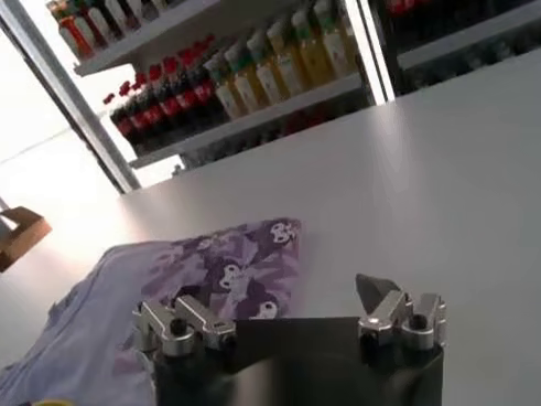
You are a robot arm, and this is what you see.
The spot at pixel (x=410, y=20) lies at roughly 91.5 cm from the camera.
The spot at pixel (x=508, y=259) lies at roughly 23.3 cm from the camera.
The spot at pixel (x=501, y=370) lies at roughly 18.3 cm from the camera.
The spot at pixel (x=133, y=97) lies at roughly 125.7 cm from the camera.
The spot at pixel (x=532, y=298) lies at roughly 20.6 cm from the camera.
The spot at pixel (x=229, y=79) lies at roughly 113.2 cm from the camera.
